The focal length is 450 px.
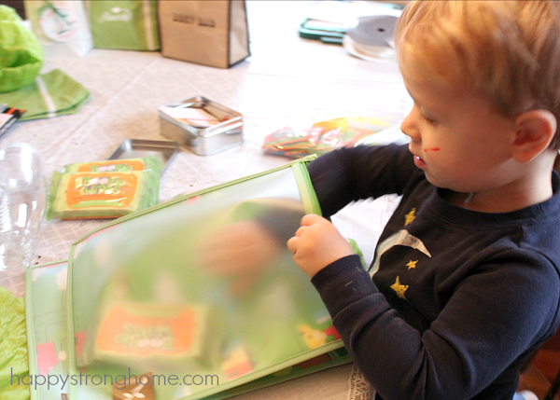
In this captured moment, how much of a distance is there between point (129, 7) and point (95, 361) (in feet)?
3.38

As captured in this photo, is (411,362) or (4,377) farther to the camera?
(4,377)

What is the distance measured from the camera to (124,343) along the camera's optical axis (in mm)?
454

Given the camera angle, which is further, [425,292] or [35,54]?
[35,54]

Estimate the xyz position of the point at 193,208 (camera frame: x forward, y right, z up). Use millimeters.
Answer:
(496, -96, -9)

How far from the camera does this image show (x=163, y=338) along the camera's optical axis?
1.50ft

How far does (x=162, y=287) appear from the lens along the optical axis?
0.47 metres

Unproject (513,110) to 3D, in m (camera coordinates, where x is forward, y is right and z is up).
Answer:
(0.33, 0.17, 0.07)

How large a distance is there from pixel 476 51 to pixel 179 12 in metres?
0.98

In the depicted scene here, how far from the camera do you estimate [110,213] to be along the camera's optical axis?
68 cm

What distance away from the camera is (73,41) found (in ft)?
3.87

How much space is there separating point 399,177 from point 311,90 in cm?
61

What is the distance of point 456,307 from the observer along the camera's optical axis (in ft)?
1.21

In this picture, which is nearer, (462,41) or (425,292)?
(462,41)

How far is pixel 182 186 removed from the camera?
2.57ft

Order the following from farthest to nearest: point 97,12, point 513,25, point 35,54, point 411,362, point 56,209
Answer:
1. point 97,12
2. point 35,54
3. point 56,209
4. point 411,362
5. point 513,25

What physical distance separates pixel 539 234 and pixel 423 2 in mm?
218

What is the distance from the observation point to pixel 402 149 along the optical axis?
55cm

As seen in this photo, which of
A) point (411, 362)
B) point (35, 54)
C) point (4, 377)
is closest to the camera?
point (411, 362)

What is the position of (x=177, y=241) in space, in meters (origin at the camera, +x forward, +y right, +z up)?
(0.48, -0.11, -0.05)

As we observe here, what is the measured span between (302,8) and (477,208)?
140 cm

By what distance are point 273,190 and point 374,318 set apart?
18cm

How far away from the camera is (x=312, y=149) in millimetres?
846
